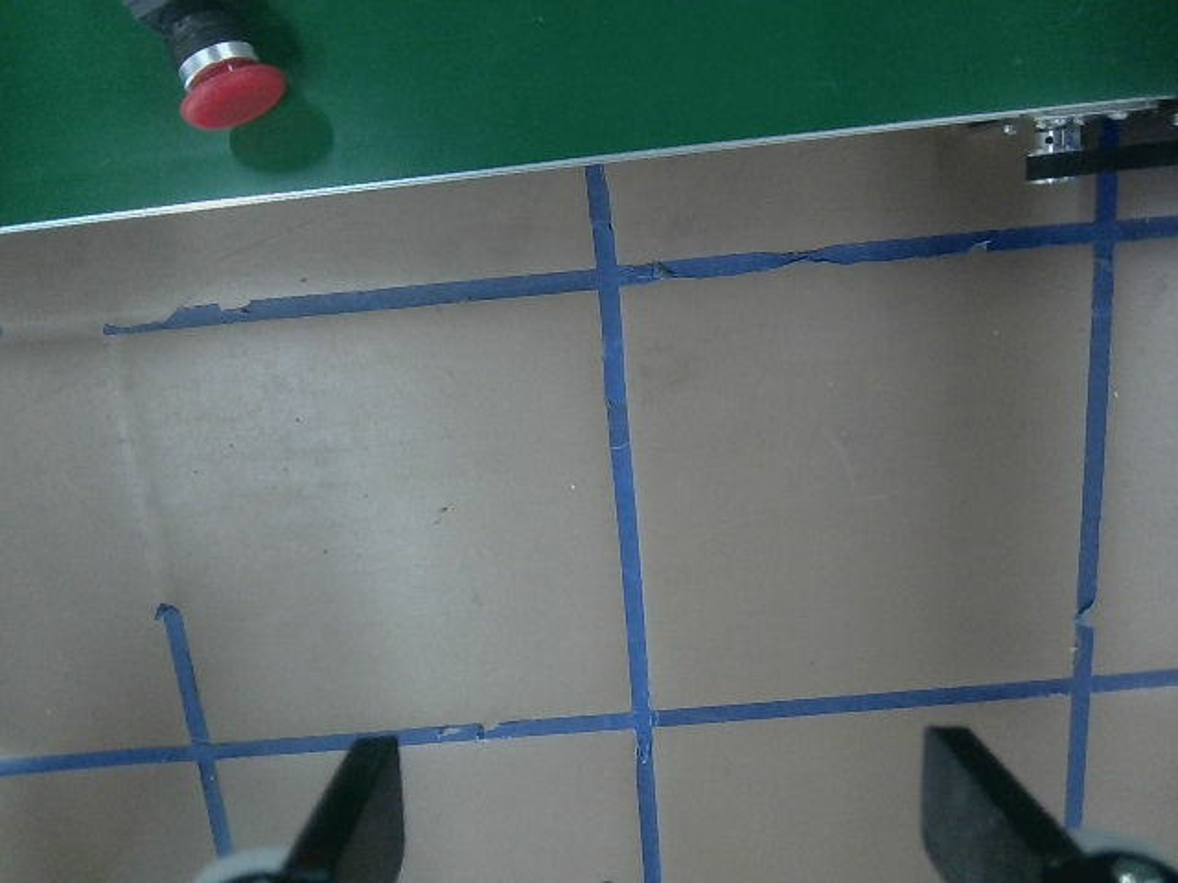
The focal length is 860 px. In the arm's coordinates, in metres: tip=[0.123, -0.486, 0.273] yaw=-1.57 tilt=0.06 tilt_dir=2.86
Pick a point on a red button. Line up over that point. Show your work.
Red button: at (240, 92)
Where the gripper would land: (626, 462)
Error right in the image: about -0.140 m
Error up in the image: about 0.161 m
Image right, in the arm's axes = (cos(yaw), sin(yaw)) = (cos(-1.57), sin(-1.57)) = (0.001, -1.000)
Image up, in the arm's axes = (-sin(yaw), cos(yaw)) = (1.000, 0.001)
Move = error right * image right + error up * image up = -0.140 * (0.001, -1.000) + 0.161 * (1.000, 0.001) = (0.161, 0.140) m
Target = tip + move = (0.123, -0.486) + (0.161, 0.140) = (0.284, -0.346) m
Distance to move = sqrt(0.161^2 + 0.140^2) = 0.213 m
Already lined up (within 0.02 m)? 0.213 >= 0.02, so no
